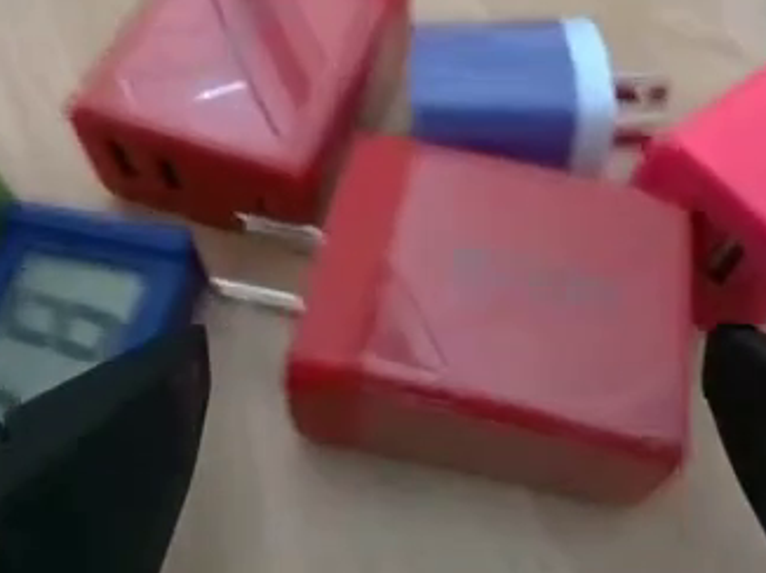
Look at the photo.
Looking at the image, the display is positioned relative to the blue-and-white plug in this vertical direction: down.
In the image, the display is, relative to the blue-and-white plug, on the left.
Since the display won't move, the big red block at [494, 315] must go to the left in the image to meet it.
